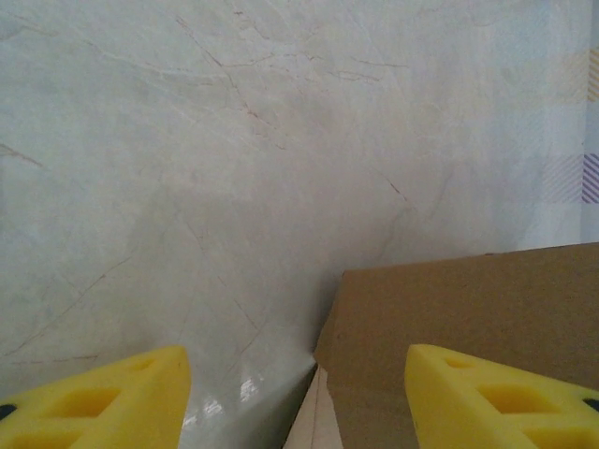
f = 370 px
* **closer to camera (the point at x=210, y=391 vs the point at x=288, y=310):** the point at x=210, y=391
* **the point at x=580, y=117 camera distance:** 0.54 meters
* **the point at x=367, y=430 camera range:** 0.12 meters
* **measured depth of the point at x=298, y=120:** 0.13 meters
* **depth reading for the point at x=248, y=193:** 0.12 meters
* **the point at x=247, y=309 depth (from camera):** 0.12 meters
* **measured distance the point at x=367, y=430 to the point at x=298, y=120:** 0.11 meters
